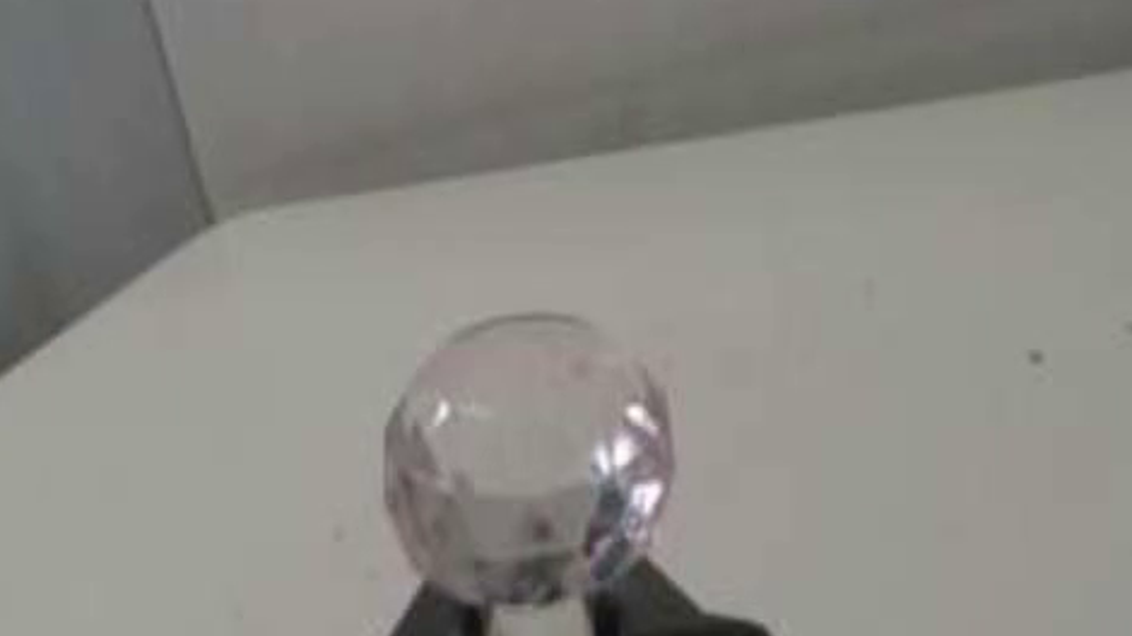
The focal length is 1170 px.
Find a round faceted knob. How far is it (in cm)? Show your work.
Location: (526, 437)
Opposite edges: (386, 460), (670, 460)
Apparent size = 670 - 386 = 284 px
Actual size ~ 2.6 cm
Distance from the camera = focal length * actual size / apparent size = 1170 * 2.6 / 284 = 10.7 cm
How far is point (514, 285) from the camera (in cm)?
45.5
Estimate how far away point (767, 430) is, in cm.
31.2
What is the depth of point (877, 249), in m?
0.373
